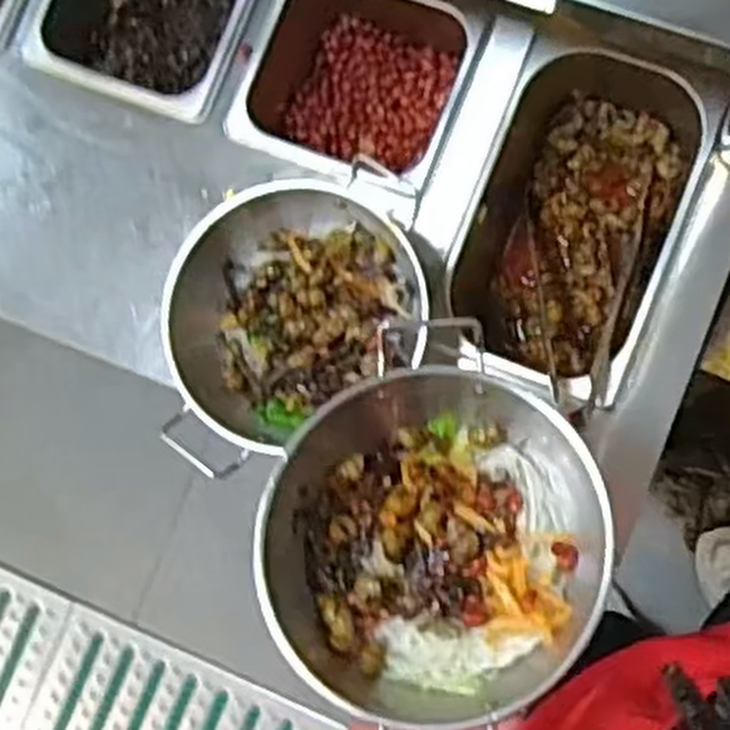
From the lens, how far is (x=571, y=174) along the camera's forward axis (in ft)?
2.599

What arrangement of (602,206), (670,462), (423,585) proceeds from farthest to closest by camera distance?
(670,462) → (602,206) → (423,585)

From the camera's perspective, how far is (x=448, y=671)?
54.1 cm

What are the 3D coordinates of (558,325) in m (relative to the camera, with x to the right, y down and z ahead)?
(0.157, -0.032, 0.782)

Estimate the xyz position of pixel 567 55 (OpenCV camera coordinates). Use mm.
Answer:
(158, -240, 751)

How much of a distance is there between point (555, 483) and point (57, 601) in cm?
127.5

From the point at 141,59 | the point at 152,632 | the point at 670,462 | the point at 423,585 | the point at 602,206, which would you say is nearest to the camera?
the point at 423,585

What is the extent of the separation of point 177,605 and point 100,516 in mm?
186

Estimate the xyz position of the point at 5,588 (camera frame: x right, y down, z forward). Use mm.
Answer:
(-575, 362, 1675)

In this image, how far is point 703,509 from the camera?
1.361 metres

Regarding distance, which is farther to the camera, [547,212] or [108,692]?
[108,692]

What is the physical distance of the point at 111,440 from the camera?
158.7cm

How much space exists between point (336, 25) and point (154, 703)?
1140 millimetres

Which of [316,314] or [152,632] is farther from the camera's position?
[152,632]

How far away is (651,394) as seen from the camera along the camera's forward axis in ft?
2.280

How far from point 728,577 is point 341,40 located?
34.98 inches

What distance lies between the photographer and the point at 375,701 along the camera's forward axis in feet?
1.787

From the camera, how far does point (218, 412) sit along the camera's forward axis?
72.9 centimetres

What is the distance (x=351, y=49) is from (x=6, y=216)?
1.028 ft

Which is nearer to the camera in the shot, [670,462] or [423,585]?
[423,585]

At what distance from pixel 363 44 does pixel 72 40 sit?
24.0 centimetres

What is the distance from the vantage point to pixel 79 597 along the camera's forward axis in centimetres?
162.2

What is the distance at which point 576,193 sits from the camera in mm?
790
